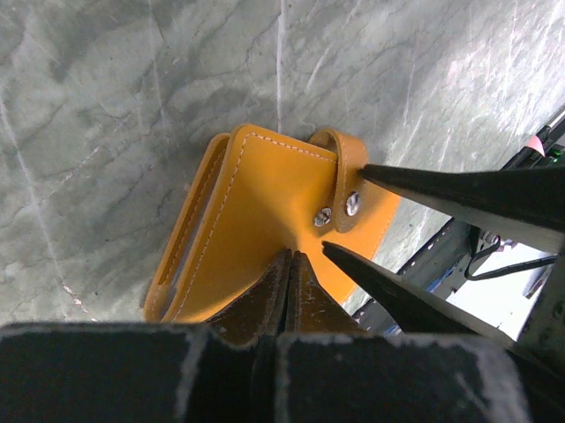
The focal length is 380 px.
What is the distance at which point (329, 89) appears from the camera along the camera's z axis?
0.474 feet

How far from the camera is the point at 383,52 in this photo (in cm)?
15.3

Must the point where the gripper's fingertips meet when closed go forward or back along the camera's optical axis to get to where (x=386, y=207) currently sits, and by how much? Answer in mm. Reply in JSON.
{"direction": "forward", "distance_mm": 27}

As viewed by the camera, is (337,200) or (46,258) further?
(337,200)

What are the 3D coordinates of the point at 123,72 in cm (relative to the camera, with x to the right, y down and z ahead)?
(-4.0, -3.5, 9.9)

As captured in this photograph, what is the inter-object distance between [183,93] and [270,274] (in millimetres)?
58

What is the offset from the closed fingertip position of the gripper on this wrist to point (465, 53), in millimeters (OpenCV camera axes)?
(90, -100, 40)

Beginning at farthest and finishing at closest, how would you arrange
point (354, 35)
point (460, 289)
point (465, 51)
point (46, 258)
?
1. point (460, 289)
2. point (465, 51)
3. point (354, 35)
4. point (46, 258)

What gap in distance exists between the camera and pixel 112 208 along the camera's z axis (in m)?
0.115

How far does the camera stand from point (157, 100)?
0.108m

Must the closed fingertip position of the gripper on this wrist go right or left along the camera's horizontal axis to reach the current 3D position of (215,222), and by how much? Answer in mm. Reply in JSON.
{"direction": "left", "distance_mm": 25}

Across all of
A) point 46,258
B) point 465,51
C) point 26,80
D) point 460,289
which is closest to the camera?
point 26,80

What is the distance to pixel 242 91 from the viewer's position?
122mm

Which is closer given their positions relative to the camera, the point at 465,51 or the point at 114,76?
the point at 114,76

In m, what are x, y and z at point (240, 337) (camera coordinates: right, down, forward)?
(-0.008, 0.023, 0.070)

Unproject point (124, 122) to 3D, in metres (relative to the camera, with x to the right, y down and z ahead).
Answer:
(-0.042, -0.024, 0.105)

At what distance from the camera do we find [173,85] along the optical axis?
0.356 feet

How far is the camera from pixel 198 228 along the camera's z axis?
128mm

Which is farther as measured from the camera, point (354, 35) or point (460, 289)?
point (460, 289)

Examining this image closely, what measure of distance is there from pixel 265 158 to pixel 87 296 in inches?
2.81

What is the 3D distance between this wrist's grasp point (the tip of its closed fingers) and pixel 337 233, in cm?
2.4

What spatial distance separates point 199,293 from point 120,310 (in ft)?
0.097

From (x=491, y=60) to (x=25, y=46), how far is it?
0.219 metres

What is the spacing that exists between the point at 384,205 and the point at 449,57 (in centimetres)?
8.2

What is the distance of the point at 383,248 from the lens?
9.32 inches

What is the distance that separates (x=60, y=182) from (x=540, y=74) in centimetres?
30.7

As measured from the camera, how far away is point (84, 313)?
0.415 feet
